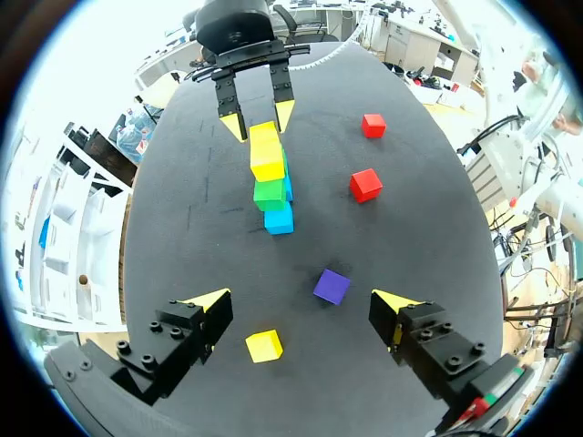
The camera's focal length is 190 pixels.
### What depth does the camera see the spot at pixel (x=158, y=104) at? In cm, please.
104.7 cm.

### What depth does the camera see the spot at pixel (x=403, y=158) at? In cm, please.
26.8 cm.

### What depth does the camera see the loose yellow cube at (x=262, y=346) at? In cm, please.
17.3 cm.

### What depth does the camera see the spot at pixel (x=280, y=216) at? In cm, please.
22.0 cm.

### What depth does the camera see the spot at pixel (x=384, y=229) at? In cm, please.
23.4 cm.

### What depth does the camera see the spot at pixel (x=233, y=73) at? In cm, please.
15.8 cm.

